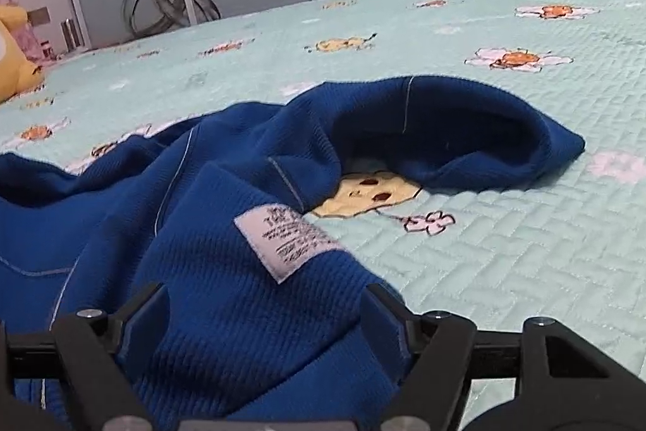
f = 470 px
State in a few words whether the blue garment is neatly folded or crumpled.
Loosely crumpled, not folded

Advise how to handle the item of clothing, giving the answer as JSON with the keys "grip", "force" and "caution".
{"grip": "pinch a fold of the fabric between both fingers", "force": "gentle but firm", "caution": "avoid catching the bed cover underneath"}

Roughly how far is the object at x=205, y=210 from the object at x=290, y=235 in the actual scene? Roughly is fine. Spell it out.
Five centimetres

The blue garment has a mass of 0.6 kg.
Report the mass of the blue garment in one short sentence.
The blue garment has a mass of 0.6 kg.

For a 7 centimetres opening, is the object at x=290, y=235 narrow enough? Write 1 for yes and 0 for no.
1

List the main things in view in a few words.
Blue garment, patterned quilted cover, yellow object, black gripper

